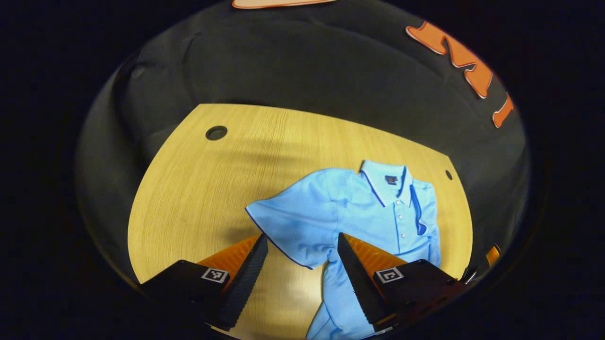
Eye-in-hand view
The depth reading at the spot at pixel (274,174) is 0.280 m.
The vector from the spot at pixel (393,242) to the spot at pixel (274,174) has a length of 0.286 m.
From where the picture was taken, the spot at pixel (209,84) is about 0.296 m away.
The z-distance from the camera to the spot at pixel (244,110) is 0.380 m.
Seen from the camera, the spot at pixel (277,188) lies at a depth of 0.264 m.
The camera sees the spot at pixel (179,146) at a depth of 0.269 m.
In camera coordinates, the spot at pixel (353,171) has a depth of 0.311 m.
